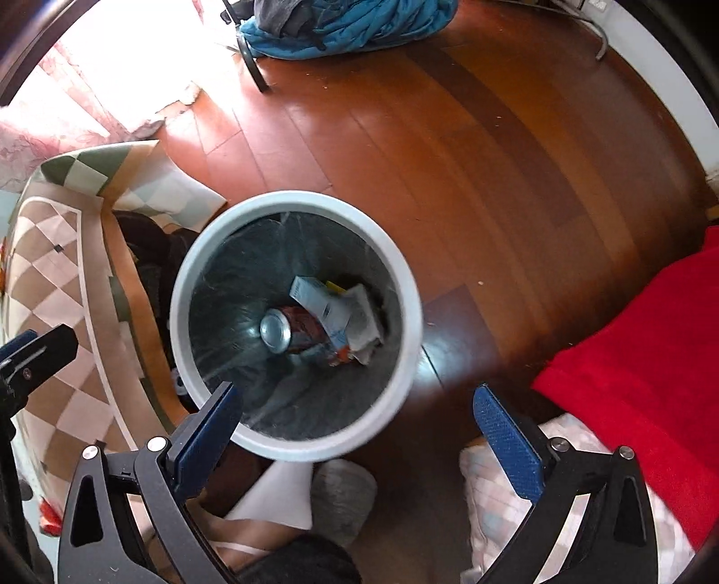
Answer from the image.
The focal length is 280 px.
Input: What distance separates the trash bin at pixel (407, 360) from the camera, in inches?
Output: 8.4 in.
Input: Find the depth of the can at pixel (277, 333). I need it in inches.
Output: 14.9 in.
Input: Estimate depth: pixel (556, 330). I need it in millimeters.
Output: 443 mm.
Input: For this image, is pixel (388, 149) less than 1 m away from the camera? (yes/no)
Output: Yes.
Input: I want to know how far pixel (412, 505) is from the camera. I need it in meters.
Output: 0.461 m.
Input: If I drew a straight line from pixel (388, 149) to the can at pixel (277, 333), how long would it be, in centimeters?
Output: 42.4 cm.
